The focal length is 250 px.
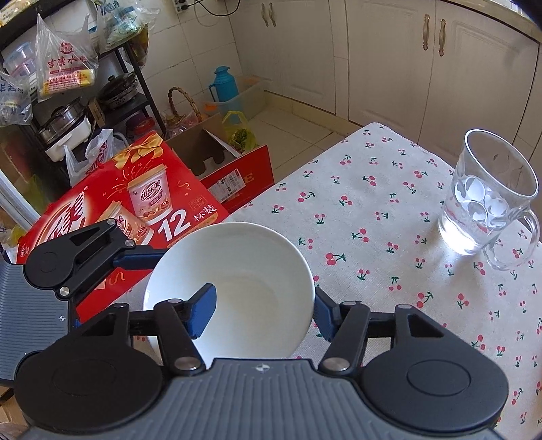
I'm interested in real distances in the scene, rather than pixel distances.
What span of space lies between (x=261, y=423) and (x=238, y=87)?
1638 millimetres

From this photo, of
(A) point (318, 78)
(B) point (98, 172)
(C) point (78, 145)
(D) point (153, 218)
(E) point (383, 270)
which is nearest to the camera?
(E) point (383, 270)

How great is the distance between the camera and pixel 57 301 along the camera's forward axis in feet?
0.37

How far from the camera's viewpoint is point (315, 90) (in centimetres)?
112.7

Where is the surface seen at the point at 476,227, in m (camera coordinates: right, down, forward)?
(0.177, -0.004, 0.153)

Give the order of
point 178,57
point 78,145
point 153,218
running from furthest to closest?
point 178,57
point 78,145
point 153,218

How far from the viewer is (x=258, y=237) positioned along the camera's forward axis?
0.528 ft

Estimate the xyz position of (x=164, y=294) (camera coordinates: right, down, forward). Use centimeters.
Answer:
(-6.3, 4.0, 15.0)

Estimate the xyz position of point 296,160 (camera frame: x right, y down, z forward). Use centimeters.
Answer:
(16.2, -34.3, 115.8)

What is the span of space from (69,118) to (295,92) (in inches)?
45.43

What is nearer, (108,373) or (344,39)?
(108,373)

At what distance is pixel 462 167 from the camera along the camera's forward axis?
146mm

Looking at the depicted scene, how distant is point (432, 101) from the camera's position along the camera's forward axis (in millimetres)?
676

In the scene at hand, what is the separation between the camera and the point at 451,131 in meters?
0.69

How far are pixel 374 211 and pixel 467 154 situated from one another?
111 mm

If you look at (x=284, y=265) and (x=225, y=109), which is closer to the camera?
(x=284, y=265)

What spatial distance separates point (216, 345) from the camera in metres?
0.15

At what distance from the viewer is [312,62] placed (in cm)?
100.4

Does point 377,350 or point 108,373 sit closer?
point 108,373

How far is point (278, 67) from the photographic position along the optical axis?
1.19 m

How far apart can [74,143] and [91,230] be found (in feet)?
3.20

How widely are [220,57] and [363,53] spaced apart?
0.94 m

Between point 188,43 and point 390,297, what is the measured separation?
158.5 centimetres
